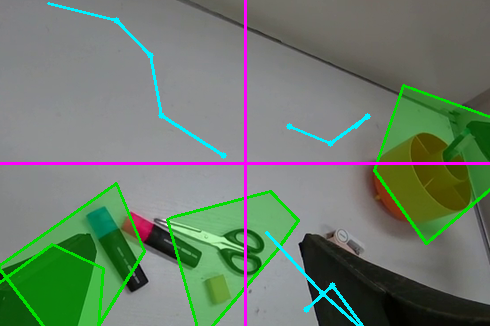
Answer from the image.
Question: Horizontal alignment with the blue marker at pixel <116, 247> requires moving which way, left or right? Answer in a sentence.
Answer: For the blue marker at pixel <116, 247>, it's left.

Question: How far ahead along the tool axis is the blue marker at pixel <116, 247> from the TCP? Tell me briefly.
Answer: Approx. 12.9 cm.

